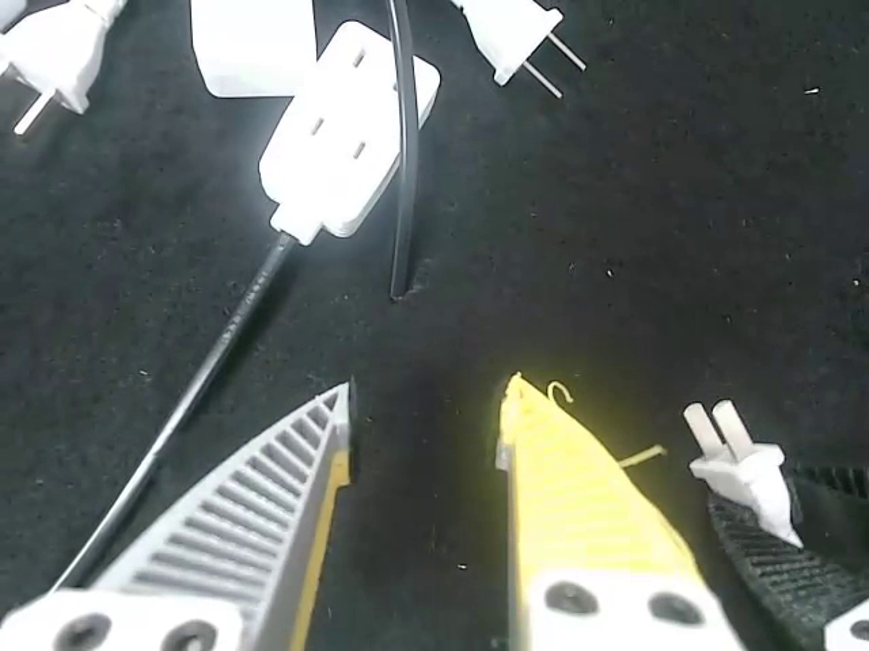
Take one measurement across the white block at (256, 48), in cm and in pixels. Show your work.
Actual size ≈ 2.9 cm
Opposite edges: (194, 48), (315, 48)
Apparent size = 315 - 194 = 121 px
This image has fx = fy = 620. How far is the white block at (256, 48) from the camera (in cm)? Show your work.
Depth = focal length · actual size / apparent size = 620 · 2.9 / 121 = 14.9 cm
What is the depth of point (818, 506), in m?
0.157
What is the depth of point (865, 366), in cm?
18.7
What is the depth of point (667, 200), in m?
0.185
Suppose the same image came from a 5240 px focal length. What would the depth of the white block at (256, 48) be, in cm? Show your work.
Depth = focal length · actual size / apparent size = 5240 · 2.9 / 121 = 125.6 cm
